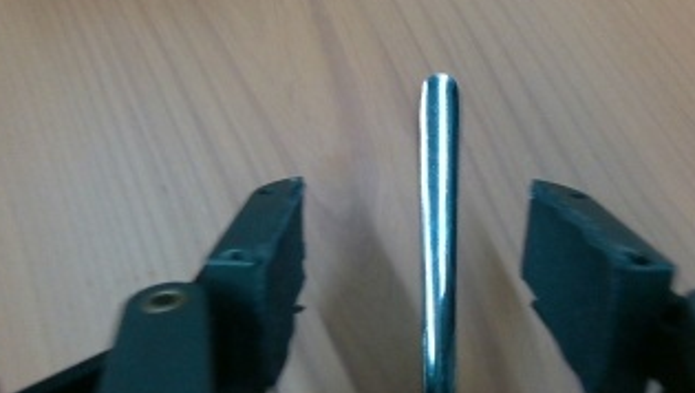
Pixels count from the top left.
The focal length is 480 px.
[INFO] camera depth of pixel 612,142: 12.7 centimeters.
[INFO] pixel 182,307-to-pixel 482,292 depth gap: 5.4 centimeters.
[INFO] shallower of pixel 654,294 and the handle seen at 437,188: Pixel 654,294.
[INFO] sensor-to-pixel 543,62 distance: 13.6 centimeters.
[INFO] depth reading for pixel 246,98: 14.1 centimeters.
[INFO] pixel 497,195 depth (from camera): 12.6 centimeters.
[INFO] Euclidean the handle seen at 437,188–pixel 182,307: 7.7 centimeters.
